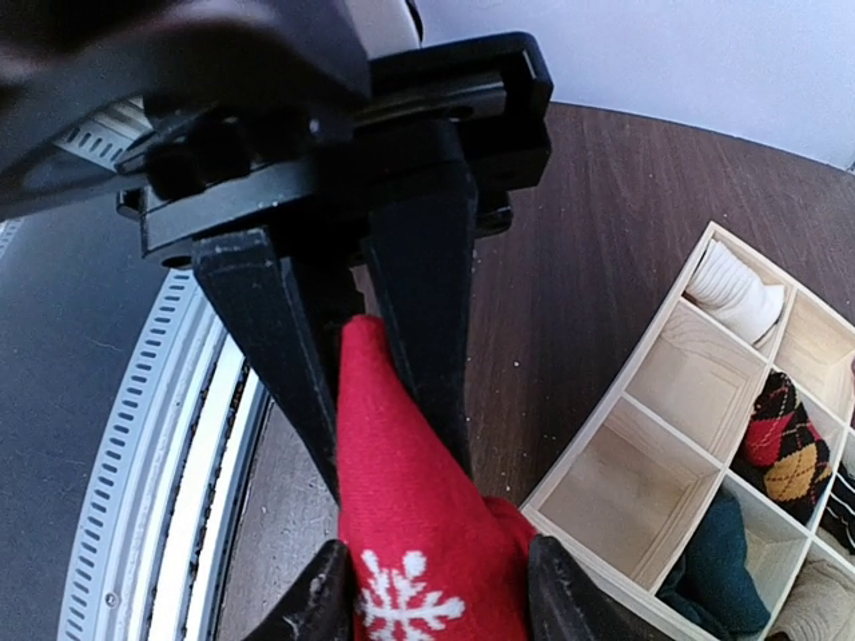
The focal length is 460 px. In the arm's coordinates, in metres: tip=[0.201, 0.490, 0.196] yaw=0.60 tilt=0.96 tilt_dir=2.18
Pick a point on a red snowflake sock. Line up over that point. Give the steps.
Red snowflake sock: at (441, 550)
Going straight down, the gripper lands at: (440, 561)
Offset right in the picture ≈ 0.000 m
Offset up in the picture ≈ 0.002 m
Picture right, in the arm's axes = (cos(yaw), sin(yaw)) = (cos(0.60), sin(0.60)) = (0.825, 0.565)
Picture up, in the arm's axes = (-sin(yaw), cos(yaw)) = (-0.565, 0.825)
Move = offset right · picture right + offset up · picture up = 0.000 · (0.825, 0.565) + 0.002 · (-0.565, 0.825) = (-0.001, 0.002) m
Goal = tip + move = (0.201, 0.490) + (-0.001, 0.002) = (0.200, 0.492) m
Distance to move = √((-0.001)² + 0.002²) = 0.002 m
Lined up before moving (within 0.02 m)? 0.002 < 0.02, so yes
